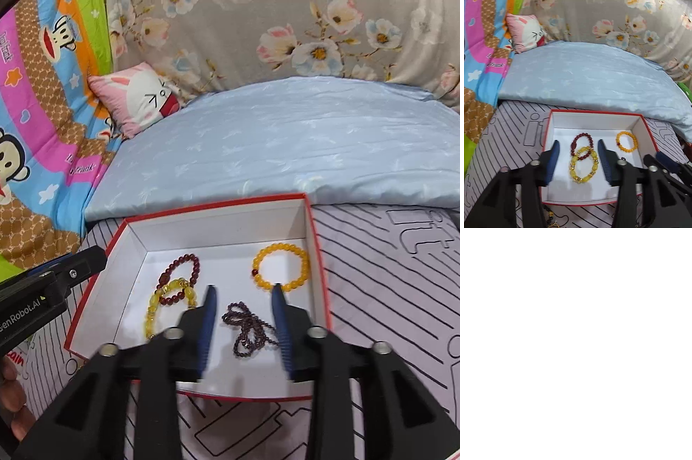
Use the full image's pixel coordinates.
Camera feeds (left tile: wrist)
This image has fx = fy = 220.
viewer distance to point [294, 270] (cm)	22.2
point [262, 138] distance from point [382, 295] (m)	0.357
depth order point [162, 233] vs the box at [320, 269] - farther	point [162, 233]
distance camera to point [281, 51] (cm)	68.0
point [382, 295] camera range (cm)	16.7
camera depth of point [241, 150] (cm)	38.8
